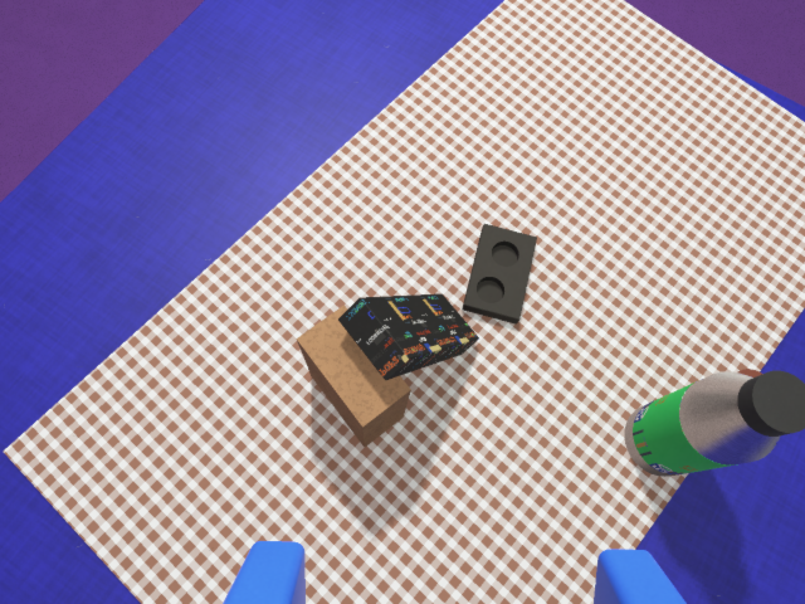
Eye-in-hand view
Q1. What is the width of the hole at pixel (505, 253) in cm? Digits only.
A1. 2.0

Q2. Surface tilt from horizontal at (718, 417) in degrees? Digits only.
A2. 67

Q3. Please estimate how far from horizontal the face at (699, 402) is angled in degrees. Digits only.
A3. 67

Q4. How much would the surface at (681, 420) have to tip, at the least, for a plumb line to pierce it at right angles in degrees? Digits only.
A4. 90

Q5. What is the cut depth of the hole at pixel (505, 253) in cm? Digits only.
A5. 0.7

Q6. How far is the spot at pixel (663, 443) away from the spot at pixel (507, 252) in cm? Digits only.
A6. 17.1

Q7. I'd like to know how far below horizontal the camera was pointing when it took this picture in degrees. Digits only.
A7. 70

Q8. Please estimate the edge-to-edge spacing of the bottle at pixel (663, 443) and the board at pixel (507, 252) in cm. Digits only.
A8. 9.9

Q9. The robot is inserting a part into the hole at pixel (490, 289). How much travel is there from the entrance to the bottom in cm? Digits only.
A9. 0.7

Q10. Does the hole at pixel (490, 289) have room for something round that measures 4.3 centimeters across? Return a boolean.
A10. False

